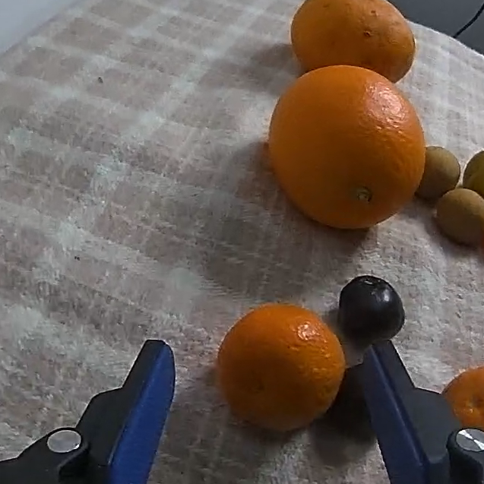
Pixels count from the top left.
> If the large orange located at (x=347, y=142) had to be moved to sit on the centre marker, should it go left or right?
left
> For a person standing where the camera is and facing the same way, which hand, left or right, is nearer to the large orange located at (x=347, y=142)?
right
